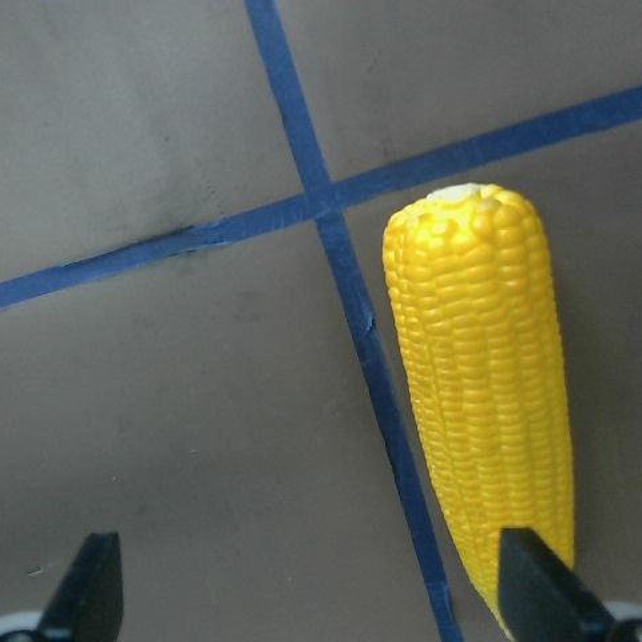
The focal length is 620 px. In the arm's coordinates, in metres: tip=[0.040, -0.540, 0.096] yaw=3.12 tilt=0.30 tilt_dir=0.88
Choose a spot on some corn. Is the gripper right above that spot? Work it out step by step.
Corn: pixel (464, 250)
Going straight down, the gripper lands at: (331, 387)
Error right in the image: about 0.041 m
Error up in the image: about 0.067 m
Image right, in the arm's axes = (cos(yaw), sin(yaw)) = (cos(3.12), sin(3.12)) = (-1.000, 0.022)
Image up, in the arm's axes = (-sin(yaw), cos(yaw)) = (-0.022, -1.000)
Move = error right * image right + error up * image up = 0.041 * (-1.000, 0.022) + 0.067 * (-0.022, -1.000) = (-0.042, -0.066) m
Goal = tip + move = (0.040, -0.540) + (-0.042, -0.066) = (-0.002, -0.606) m
Distance to move = sqrt((-0.042)^2 + (-0.066)^2) = 0.078 m
Lined up (within 0.02 m)? 0.078 >= 0.02, so no
